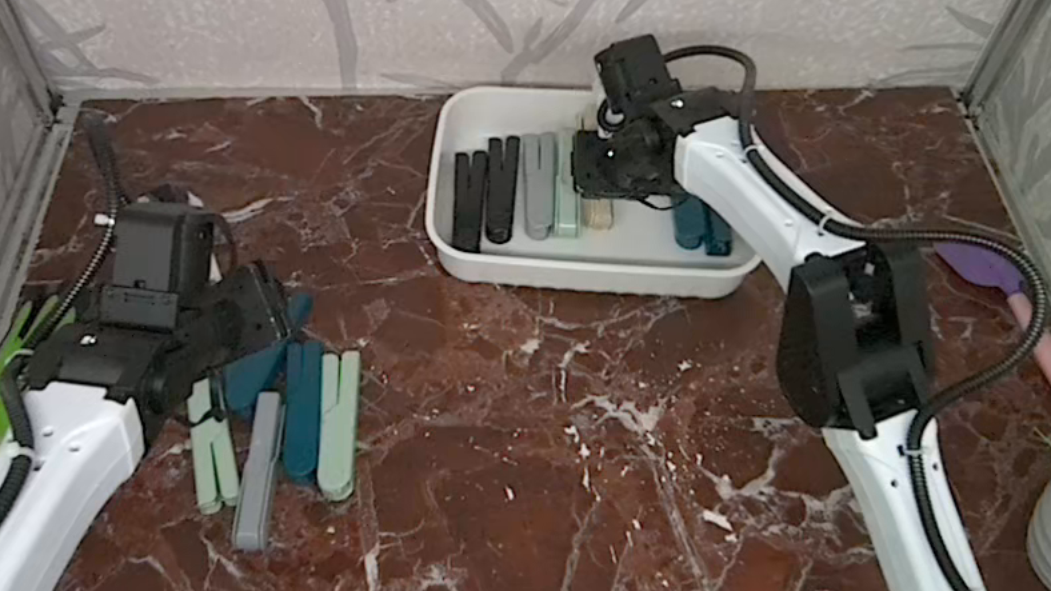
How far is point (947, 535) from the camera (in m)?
0.67
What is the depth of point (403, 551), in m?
0.88
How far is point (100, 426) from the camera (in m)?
0.54
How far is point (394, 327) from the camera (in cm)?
102.5
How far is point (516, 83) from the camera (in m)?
1.26
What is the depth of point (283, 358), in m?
0.98
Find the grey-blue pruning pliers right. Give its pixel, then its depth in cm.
(540, 156), 113.7 cm
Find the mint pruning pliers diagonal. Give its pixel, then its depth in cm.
(572, 212), 107.6 cm
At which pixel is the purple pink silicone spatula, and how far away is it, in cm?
(976, 266), 104.8 cm
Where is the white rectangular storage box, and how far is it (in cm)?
(507, 206), 109.8 cm
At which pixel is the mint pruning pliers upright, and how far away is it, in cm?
(342, 378), 95.7 cm
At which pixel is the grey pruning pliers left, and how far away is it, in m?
(252, 518), 0.865 m
